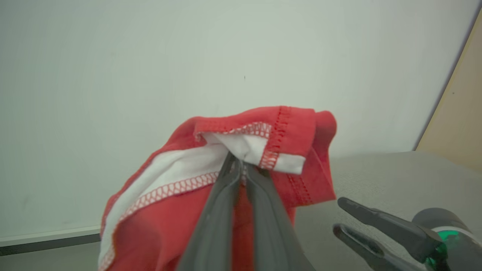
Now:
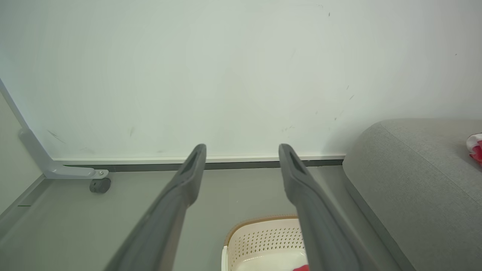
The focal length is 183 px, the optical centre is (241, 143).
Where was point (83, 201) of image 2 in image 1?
out of view
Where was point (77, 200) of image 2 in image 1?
out of view
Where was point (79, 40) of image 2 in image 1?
out of view
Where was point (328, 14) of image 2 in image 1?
[245, 77]
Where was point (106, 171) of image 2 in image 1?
out of view
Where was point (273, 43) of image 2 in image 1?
[197, 100]
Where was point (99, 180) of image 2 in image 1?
out of view
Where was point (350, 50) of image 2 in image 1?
[268, 106]
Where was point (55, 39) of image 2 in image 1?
out of view
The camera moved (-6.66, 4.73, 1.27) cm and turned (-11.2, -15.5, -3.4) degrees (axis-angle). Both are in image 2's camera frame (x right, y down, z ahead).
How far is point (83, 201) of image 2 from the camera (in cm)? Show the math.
Same point in image 1: out of view, so can't triangulate
Depth ≈ 59.4 cm
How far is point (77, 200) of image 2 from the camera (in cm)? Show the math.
Same point in image 1: out of view, so can't triangulate
Depth ≈ 59.2 cm
